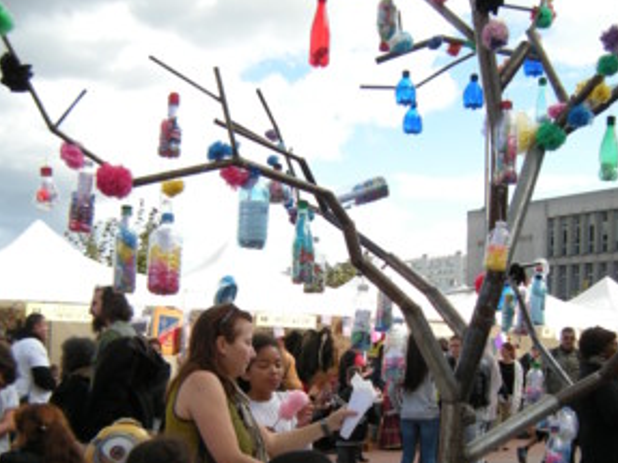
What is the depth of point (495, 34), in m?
2.975
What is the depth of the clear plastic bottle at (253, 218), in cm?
421.5
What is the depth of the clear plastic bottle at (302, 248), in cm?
441.4
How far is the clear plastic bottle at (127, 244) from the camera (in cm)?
400.4
